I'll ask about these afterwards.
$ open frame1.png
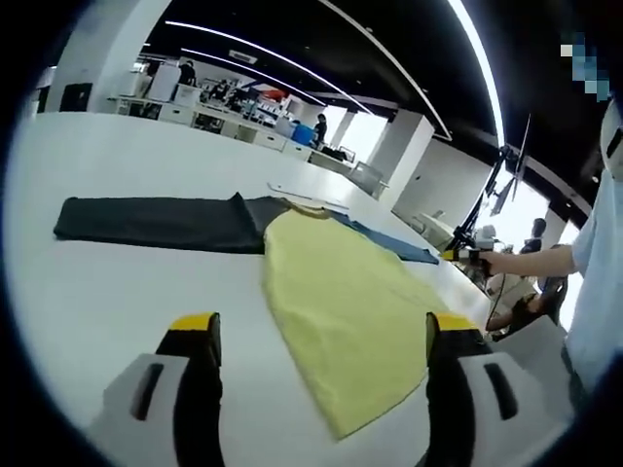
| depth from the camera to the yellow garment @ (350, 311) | 24.5 centimetres |
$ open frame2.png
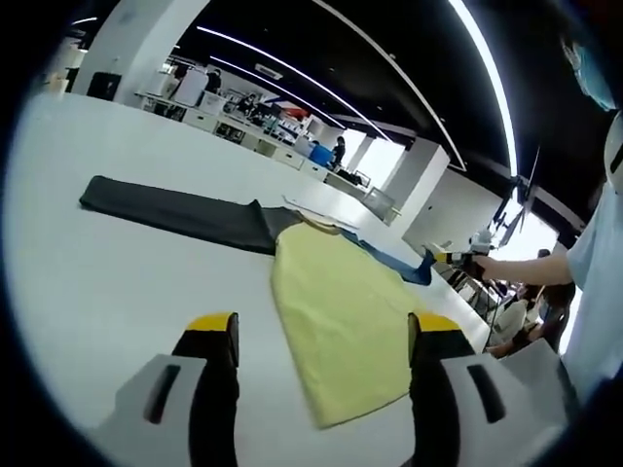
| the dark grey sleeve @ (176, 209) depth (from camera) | 24.4 centimetres |
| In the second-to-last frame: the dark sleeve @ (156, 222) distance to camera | 20.2 centimetres |
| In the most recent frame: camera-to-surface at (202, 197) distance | 31.7 centimetres |
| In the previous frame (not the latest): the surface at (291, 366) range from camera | 14.8 centimetres |
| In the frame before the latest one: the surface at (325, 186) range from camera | 80.6 centimetres |
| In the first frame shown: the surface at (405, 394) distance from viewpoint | 15.3 centimetres |
